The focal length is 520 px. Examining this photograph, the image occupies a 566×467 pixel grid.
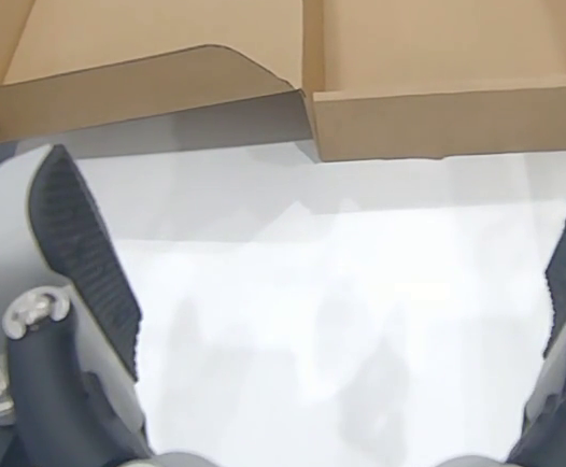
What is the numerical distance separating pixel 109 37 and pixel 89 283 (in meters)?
0.281

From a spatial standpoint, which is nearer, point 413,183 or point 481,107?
point 481,107

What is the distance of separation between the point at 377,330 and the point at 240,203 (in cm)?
10.9

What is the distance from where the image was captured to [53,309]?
0.087 meters

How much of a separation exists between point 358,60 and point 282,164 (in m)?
0.101

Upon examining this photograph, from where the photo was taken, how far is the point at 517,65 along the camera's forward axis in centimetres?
34.0

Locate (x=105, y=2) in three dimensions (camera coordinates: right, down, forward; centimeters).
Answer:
(-12.6, -16.2, 34.7)

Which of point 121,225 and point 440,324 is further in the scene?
point 121,225

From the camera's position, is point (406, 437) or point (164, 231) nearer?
point (406, 437)

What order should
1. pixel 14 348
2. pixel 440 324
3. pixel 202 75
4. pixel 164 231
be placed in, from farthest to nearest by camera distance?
pixel 164 231, pixel 440 324, pixel 202 75, pixel 14 348

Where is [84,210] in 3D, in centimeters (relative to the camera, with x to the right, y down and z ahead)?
(-4.2, -0.5, 11.0)

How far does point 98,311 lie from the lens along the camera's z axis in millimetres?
102

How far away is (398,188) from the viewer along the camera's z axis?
0.310 metres

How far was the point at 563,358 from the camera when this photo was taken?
0.088 metres

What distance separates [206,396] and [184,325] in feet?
0.128

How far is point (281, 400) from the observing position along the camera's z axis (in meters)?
0.271

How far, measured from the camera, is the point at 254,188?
32.0 cm

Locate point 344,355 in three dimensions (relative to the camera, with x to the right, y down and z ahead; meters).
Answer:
(0.032, 0.063, 0.276)

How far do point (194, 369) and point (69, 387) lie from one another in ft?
0.665

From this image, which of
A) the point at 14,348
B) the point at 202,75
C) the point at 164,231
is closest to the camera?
the point at 14,348

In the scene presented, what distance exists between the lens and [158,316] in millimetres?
294

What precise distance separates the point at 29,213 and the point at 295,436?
0.676 feet

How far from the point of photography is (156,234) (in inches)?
12.36
